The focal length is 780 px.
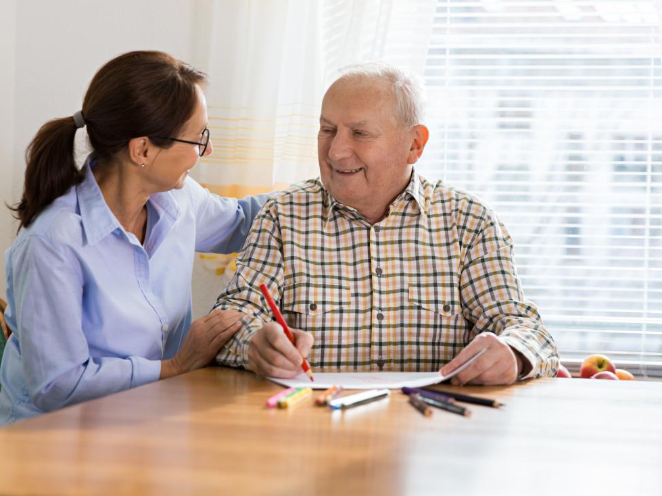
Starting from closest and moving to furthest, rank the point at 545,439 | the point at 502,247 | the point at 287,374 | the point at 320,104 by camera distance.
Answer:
the point at 545,439 → the point at 287,374 → the point at 502,247 → the point at 320,104

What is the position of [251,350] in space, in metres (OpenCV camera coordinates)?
(-0.16, 0.21, 1.58)

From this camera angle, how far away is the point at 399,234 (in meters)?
1.96

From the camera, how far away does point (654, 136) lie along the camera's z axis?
8.44 feet

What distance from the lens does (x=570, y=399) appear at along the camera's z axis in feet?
4.70

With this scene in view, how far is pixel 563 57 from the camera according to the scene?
2.63 m

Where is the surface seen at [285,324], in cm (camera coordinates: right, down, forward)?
(-9, 15, 155)

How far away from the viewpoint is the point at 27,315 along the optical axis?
160 centimetres

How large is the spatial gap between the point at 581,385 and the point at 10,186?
203 cm

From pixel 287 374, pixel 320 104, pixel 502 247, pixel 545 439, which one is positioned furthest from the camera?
pixel 320 104

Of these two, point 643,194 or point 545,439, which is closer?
point 545,439

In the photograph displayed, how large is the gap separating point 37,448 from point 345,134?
116 cm

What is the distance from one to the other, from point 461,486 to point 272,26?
1948 mm

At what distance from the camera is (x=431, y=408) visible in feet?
4.28

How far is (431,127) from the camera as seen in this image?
2688 millimetres

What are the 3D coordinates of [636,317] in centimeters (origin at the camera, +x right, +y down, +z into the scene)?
(102, 23, 258)

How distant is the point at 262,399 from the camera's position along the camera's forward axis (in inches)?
53.1

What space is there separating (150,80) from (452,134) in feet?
4.06

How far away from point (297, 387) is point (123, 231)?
58cm

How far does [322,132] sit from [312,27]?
70 cm

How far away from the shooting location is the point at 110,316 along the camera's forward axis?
67.2 inches

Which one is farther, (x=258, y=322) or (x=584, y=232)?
(x=584, y=232)

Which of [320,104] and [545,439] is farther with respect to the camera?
[320,104]
